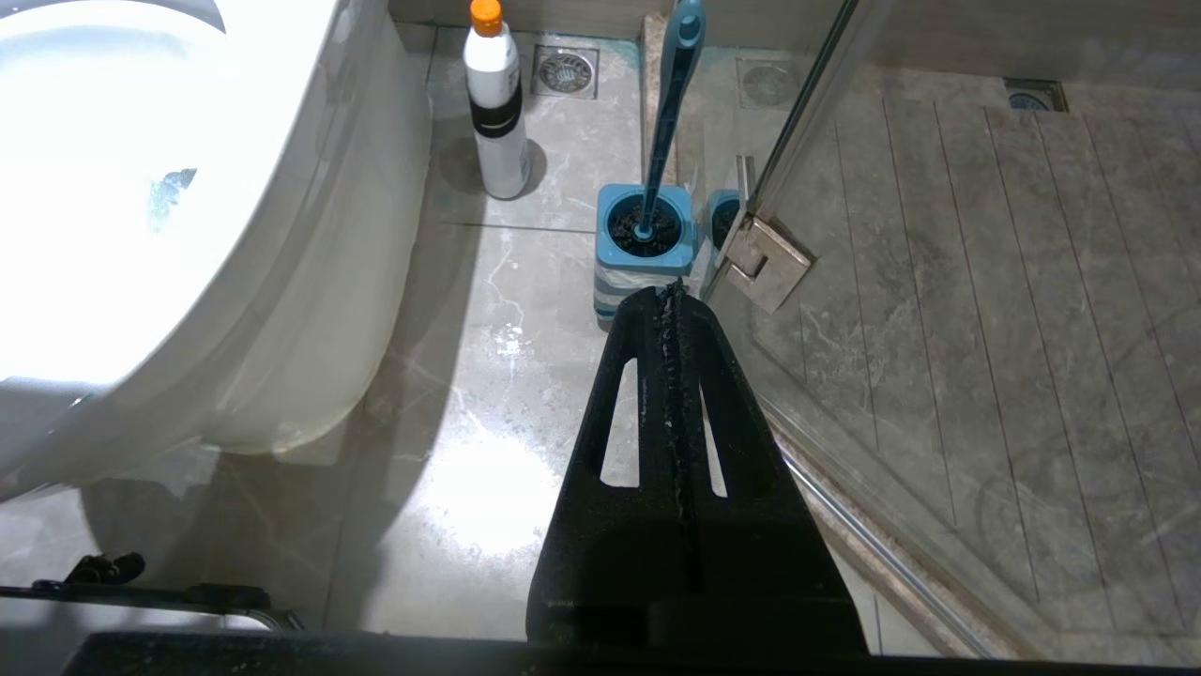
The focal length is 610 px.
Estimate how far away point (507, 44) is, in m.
0.640
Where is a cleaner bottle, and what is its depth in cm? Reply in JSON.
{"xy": [490, 50], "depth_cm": 63.4}
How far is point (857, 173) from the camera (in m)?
0.362
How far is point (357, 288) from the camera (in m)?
0.635
